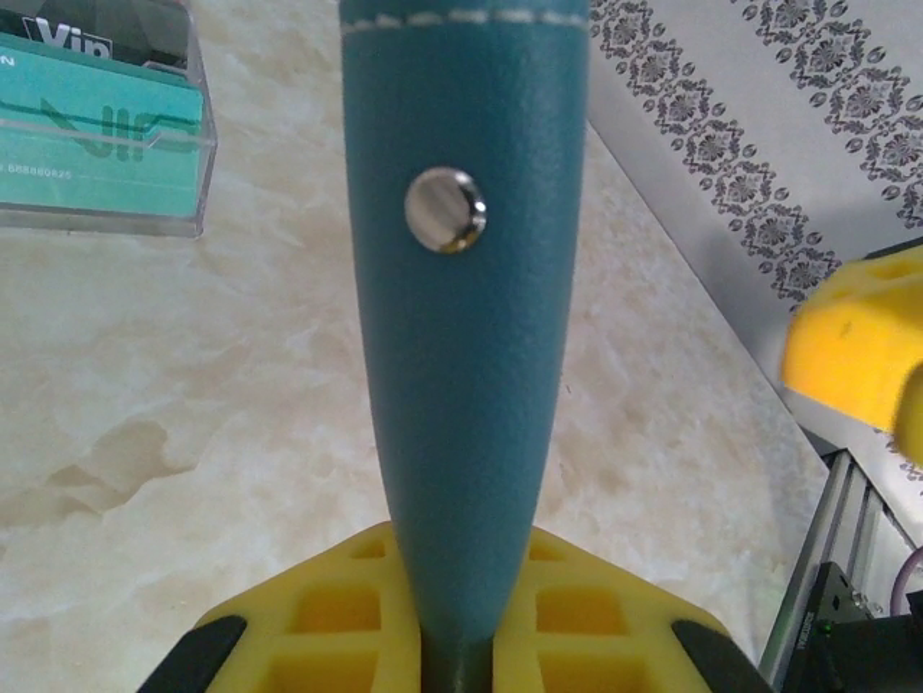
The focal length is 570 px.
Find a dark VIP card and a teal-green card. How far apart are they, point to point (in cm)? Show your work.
Dark VIP card: at (139, 32), depth ~ 23.8 cm
Teal-green card: at (97, 133), depth ~ 22.3 cm
Offset across the image ~ 4.9 cm
Depth offset = 23.8 - 22.3 = 1.5 cm
Straight-line distance = sqrt(offset across the image**2 + depth offset**2) = sqrt(4.9**2 + 1.5**2) = 5.1 cm
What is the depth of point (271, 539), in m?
0.22
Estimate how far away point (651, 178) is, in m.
0.70
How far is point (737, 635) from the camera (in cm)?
36.7
